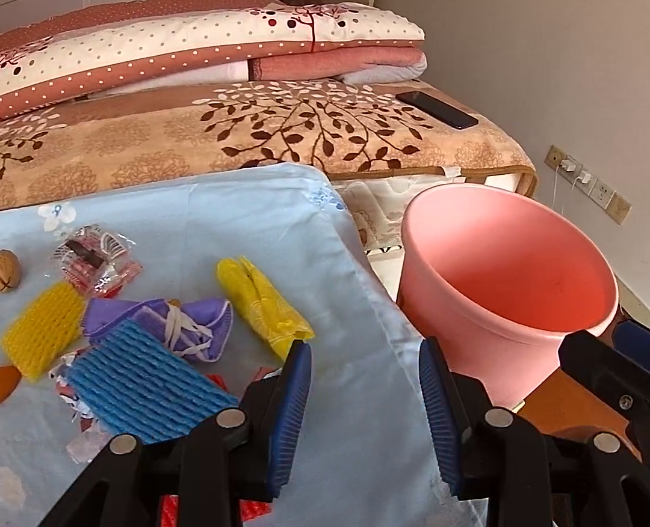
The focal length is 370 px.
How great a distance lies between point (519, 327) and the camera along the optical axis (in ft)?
0.749

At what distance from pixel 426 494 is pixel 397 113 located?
562 millimetres

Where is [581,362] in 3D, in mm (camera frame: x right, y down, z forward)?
(94, 38, 110)

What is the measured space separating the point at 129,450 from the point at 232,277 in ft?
0.645

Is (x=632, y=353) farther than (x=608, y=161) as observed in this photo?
No

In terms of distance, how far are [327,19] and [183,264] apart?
1.752ft

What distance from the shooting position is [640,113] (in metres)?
0.840

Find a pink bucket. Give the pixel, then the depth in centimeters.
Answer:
(508,278), 42.1 centimeters

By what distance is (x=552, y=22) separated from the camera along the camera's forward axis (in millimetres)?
1051

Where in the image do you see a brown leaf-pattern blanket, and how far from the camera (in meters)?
(243,134), 0.464 meters

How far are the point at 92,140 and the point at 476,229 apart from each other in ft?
1.704

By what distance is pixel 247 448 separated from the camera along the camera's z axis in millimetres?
74

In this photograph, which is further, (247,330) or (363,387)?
(247,330)

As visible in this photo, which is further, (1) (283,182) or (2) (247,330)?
(1) (283,182)

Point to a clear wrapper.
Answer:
(94, 258)

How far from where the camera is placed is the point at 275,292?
0.262 metres

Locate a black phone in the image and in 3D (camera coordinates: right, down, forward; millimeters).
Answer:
(434, 109), at (192, -277, 604)

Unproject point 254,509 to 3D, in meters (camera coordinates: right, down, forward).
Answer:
(-0.038, 0.121, 0.153)

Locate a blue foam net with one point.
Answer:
(147, 387)

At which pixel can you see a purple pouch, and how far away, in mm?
(170,325), 210 mm

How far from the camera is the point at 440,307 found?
0.268 m

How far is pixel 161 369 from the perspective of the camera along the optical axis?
0.170m

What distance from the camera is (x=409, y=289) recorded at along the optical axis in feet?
1.033
